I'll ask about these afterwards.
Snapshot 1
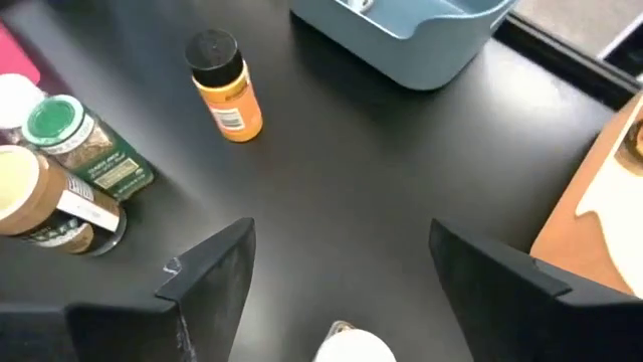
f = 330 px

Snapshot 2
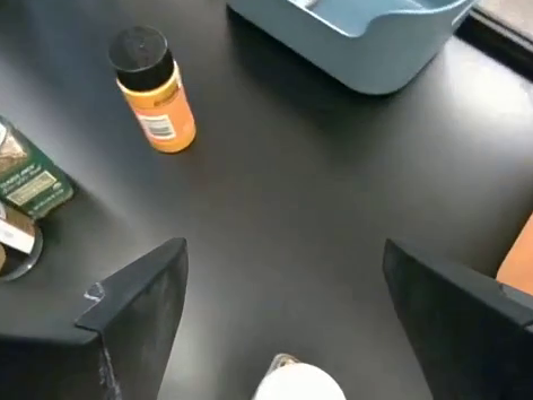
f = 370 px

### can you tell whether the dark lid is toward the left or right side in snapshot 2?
left

